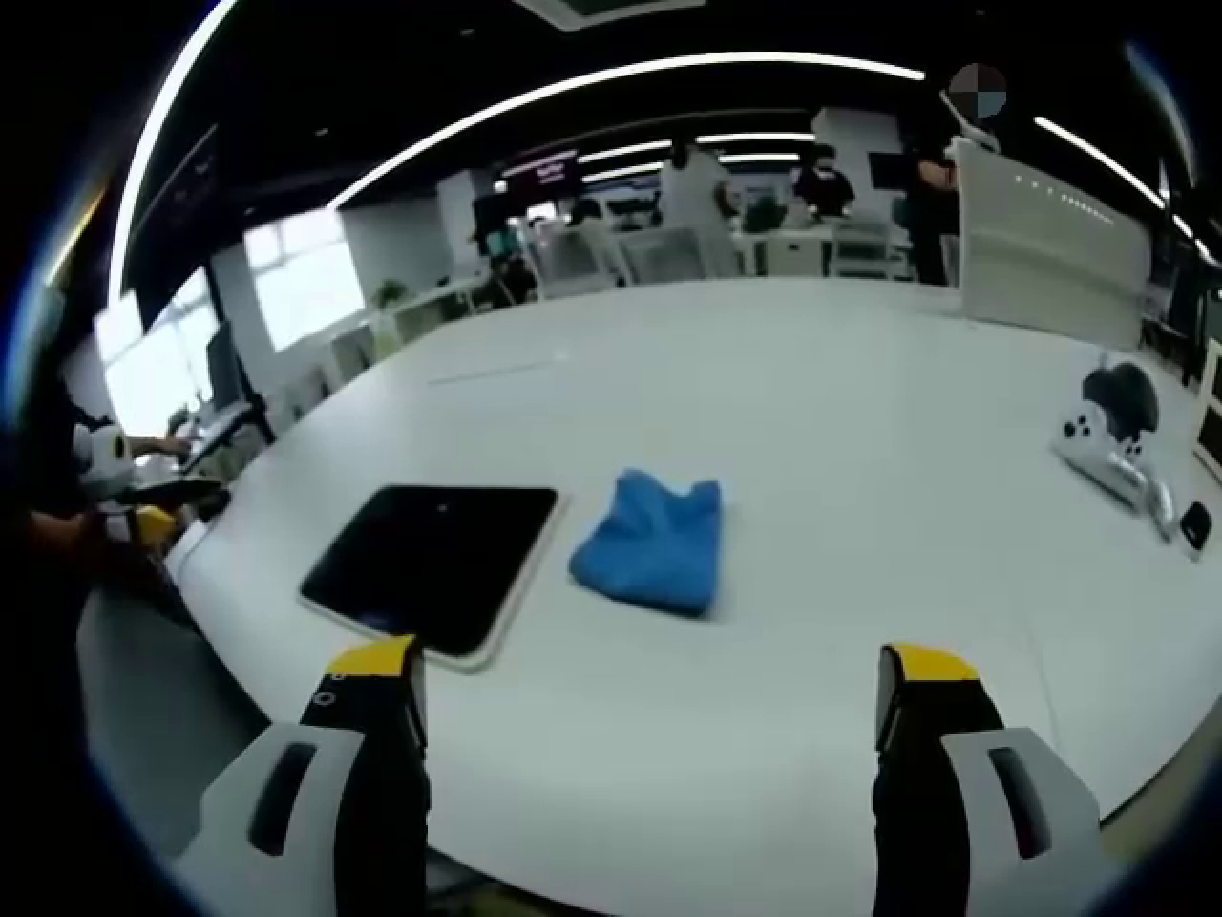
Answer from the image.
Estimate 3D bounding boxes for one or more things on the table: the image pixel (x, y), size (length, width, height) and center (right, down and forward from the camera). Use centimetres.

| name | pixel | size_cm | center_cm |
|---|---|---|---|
| blue cloth | [655, 547] | [8.9, 8.4, 2.1] | [3.0, 5.2, 24.5] |

